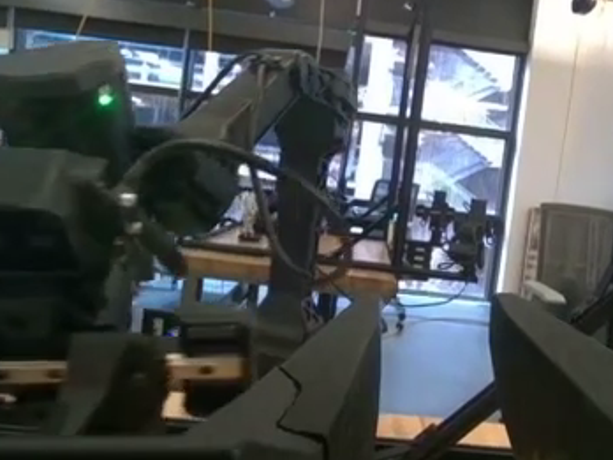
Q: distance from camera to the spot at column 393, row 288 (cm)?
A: 189.8
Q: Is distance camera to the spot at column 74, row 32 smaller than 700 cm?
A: yep
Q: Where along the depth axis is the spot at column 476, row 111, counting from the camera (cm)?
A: 443.0
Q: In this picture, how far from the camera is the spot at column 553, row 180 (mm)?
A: 4103
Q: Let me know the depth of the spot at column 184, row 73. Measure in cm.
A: 456.0
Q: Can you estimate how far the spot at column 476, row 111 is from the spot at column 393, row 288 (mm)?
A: 2980
